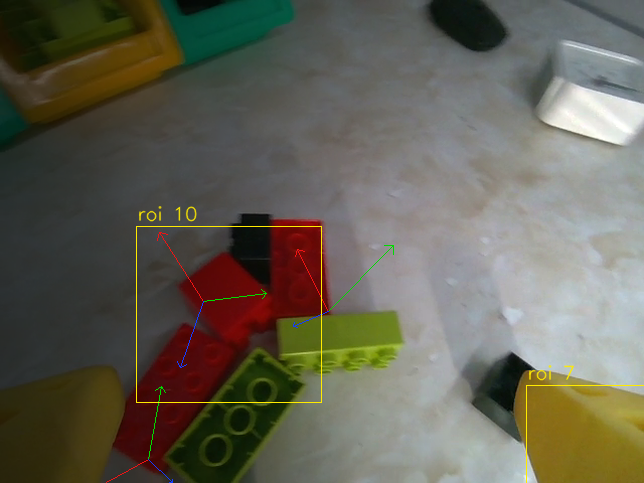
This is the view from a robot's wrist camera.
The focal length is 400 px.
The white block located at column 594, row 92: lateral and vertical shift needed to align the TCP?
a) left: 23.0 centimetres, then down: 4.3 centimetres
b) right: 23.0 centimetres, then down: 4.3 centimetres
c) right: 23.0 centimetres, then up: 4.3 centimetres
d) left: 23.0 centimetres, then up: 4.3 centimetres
c) right: 23.0 centimetres, then up: 4.3 centimetres
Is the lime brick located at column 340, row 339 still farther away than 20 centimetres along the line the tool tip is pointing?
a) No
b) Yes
a) No
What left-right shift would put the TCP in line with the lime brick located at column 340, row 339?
Right: 1.1 centimetres
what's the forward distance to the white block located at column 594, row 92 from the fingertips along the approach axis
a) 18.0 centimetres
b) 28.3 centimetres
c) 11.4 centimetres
b) 28.3 centimetres
